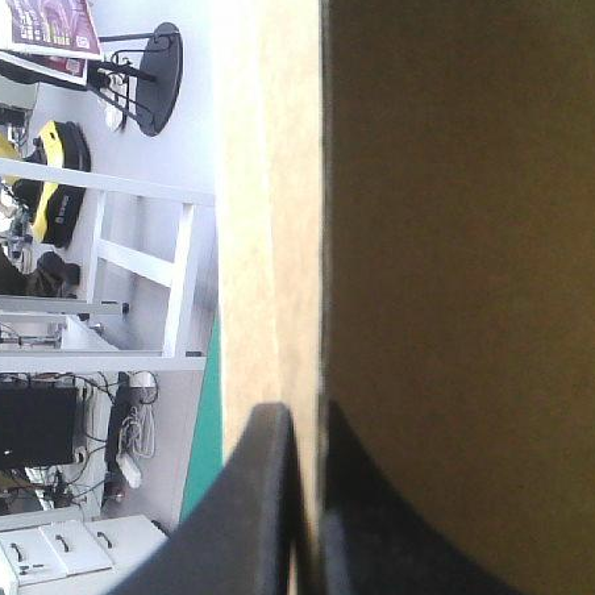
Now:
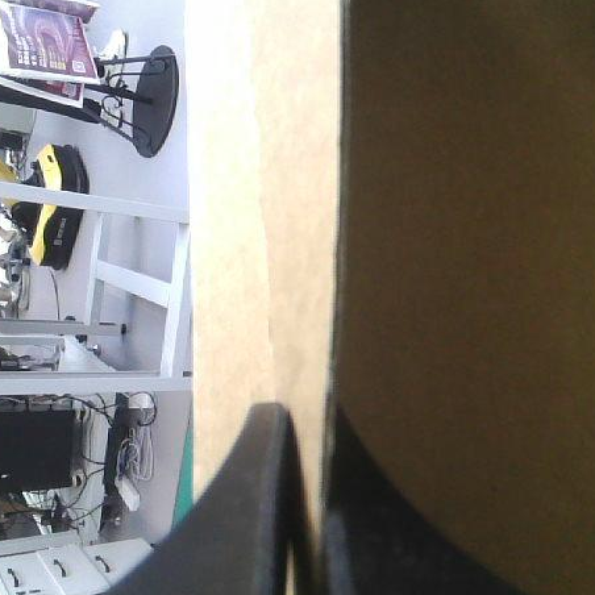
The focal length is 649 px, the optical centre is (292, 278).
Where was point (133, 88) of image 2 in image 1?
[137, 66]
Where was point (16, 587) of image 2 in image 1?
[19, 562]
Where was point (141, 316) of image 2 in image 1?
[143, 295]
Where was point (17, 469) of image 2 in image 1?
[19, 445]
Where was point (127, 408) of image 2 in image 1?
[128, 387]
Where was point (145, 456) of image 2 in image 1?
[147, 434]
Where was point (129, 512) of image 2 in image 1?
[130, 489]
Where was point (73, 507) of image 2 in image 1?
[75, 483]
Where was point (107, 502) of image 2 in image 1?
[109, 479]
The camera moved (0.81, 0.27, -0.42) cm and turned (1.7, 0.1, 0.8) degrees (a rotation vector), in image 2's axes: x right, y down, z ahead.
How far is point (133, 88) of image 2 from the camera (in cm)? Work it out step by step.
Match in image 1: (137, 66)
Lens distortion: small
Without the rotation = (137, 66) rotated by (-1.7, -0.1, -0.8) degrees = (134, 89)
Parallax in x = 134 − 133 = 1 px, too small to triangulate
Estimated depth ≈ 305.7 cm
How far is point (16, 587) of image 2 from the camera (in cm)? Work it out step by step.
Match in image 1: (19, 562)
Lens distortion: small
Without the rotation = (19, 562) rotated by (-1.7, -0.1, -0.8) degrees = (18, 589)
Parallax in x = 18 − 16 = 2 px, too small to triangulate
Estimated depth ≈ 197.8 cm
